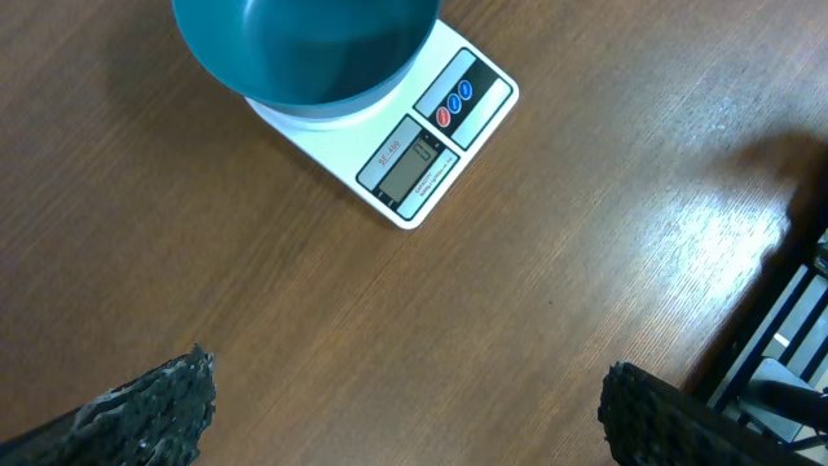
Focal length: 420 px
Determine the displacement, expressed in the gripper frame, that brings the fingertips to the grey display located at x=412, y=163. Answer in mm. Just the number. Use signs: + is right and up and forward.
(-2, -25, 252)
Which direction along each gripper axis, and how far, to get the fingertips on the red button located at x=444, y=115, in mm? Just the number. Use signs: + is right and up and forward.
(24, 9, 273)
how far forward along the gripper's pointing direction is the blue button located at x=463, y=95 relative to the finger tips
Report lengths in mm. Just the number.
282
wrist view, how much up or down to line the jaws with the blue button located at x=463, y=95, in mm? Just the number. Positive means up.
24
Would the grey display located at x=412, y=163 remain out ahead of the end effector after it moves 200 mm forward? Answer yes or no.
yes
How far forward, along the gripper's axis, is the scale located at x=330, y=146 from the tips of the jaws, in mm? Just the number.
254
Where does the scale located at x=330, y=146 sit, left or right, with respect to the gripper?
left
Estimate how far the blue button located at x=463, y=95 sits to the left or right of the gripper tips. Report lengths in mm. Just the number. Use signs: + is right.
40
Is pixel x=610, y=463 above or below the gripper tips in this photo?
below
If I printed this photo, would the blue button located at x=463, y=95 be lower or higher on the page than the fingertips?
higher
